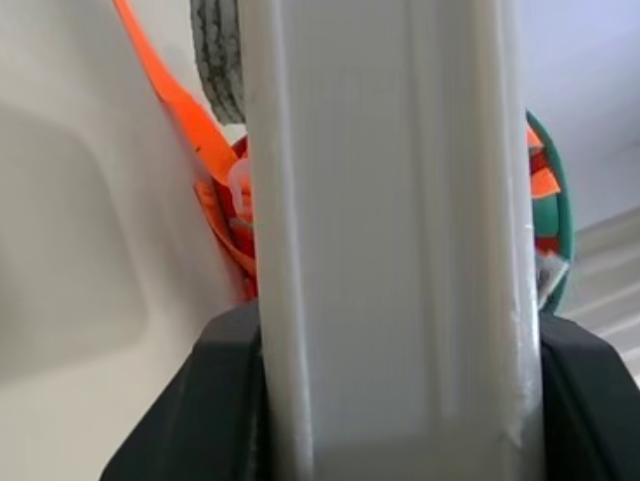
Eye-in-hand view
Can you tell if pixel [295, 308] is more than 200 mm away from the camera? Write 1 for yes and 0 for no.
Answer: 0
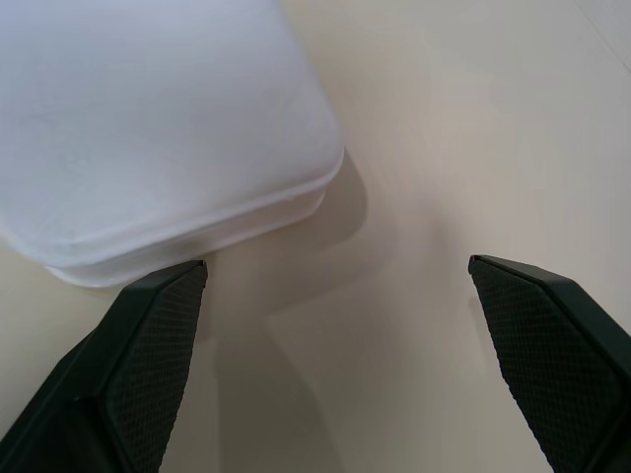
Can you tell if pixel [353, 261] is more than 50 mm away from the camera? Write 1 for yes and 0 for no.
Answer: 1
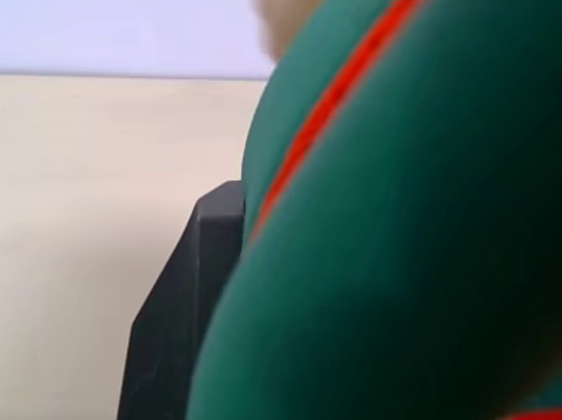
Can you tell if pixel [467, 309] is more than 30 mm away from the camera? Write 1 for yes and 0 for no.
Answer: 1
